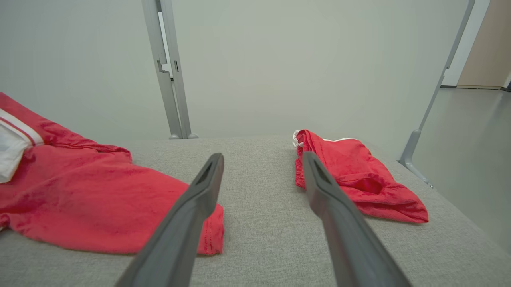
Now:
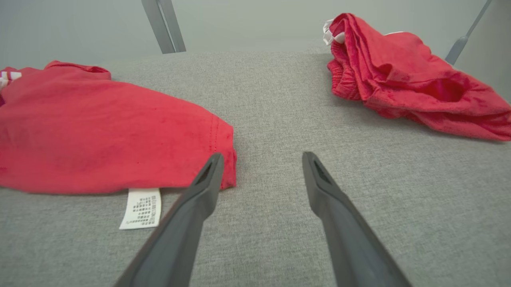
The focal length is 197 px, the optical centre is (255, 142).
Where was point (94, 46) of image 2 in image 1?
[114, 122]
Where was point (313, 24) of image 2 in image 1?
[294, 118]
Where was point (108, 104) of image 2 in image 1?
[138, 185]
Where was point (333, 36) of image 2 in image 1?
[298, 142]
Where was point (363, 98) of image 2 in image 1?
hidden
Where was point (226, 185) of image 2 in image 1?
[215, 251]
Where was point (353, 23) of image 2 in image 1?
[308, 137]
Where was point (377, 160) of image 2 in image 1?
[323, 236]
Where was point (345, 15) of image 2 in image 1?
[304, 131]
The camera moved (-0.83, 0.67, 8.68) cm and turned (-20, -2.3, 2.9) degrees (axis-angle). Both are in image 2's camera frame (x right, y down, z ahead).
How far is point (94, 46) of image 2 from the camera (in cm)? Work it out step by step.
Same point in image 1: (114, 122)
Lens distortion: too large to triangulate
Depth ≈ 57.0 cm
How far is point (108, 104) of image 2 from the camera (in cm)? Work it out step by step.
Same point in image 1: (138, 185)
Lens distortion: small
With the camera's turn undone = (138, 185) rotated by (20, 2.3, -2.9) degrees = (151, 121)
Disparity in x = 151 - 108 = 43 px
Pixels from centre = 151 - 255 = -104 px
Depth = (focal length * move right - pixels from centre * move ahead) / disparity = (197 * (-0.83) - (-104) * 8.68) / 43 = (-163.51 - (-902.72)) / 43 = 739.21 / 43 = 17.2 cm
